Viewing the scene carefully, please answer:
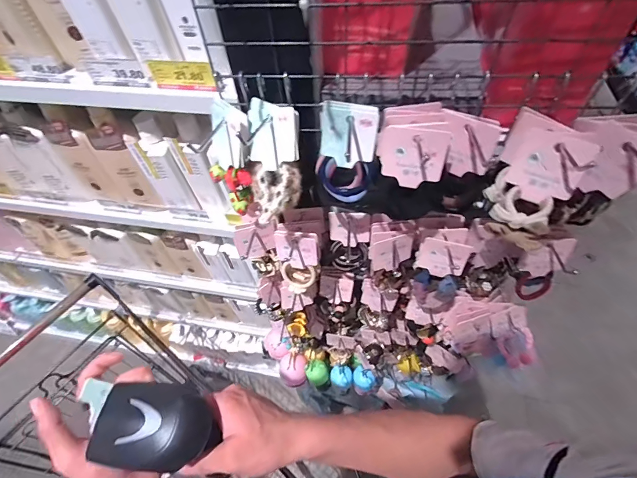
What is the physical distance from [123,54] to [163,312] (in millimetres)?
970

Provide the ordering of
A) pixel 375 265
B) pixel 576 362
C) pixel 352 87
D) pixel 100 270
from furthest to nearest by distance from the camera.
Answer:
pixel 576 362 > pixel 100 270 > pixel 375 265 > pixel 352 87

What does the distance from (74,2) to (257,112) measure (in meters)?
0.292

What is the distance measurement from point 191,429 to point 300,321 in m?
0.315

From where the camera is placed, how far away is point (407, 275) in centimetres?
46.9

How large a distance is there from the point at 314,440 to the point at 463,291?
31.8cm

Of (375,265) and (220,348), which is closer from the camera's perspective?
(375,265)

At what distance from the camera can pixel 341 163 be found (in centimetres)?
35.9

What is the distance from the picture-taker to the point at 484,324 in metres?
0.518

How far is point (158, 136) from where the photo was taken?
0.583 metres

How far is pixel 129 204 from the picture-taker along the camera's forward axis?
72.3 centimetres

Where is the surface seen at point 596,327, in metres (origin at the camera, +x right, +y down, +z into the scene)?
(1.270, 0.404, 1.543)

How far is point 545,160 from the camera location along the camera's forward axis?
293 mm

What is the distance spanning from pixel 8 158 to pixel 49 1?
40.3cm

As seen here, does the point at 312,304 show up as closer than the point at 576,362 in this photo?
Yes

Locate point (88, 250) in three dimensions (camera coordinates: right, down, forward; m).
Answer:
(-0.655, 0.034, 0.962)

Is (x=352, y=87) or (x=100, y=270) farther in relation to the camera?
(x=100, y=270)

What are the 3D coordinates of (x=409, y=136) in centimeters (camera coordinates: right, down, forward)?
(8.2, -9.2, 30.4)

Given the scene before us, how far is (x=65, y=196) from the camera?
75.3cm

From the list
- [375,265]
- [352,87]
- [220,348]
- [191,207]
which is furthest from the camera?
[220,348]

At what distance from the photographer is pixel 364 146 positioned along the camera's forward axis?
34.5cm

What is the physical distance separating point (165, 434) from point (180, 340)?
1098 mm

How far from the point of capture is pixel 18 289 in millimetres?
1310
